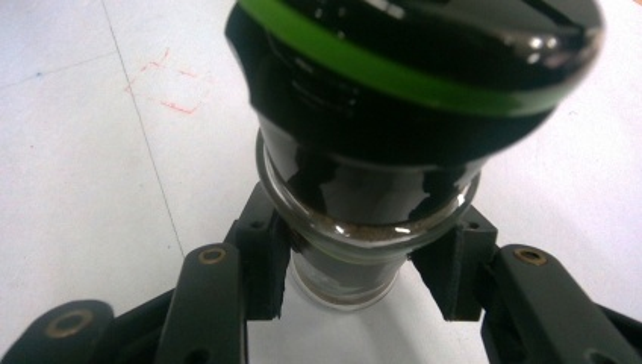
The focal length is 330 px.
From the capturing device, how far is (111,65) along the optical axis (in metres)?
0.181

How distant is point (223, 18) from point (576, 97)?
0.201 meters

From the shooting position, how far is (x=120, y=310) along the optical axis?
0.397 feet

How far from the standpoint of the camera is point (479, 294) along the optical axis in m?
0.072

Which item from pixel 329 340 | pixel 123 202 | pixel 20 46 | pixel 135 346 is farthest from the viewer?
pixel 20 46

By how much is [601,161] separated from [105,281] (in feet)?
0.717

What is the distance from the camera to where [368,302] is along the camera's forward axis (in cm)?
11.8

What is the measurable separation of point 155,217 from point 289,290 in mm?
66

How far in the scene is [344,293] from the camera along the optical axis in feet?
0.298

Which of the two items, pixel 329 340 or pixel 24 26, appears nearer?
pixel 329 340

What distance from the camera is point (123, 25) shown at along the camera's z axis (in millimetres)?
196

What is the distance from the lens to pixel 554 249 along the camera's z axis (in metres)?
0.131

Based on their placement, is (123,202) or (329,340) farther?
(123,202)

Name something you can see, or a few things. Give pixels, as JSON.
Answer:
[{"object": "small glass jar", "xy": [356, 228]}]

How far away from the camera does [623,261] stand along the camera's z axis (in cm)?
12.8

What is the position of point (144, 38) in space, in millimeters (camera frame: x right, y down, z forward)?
(-103, -83, 191)

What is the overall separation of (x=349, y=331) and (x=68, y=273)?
0.362 ft

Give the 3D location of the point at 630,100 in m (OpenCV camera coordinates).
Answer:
(0.158, -0.041, 0.166)
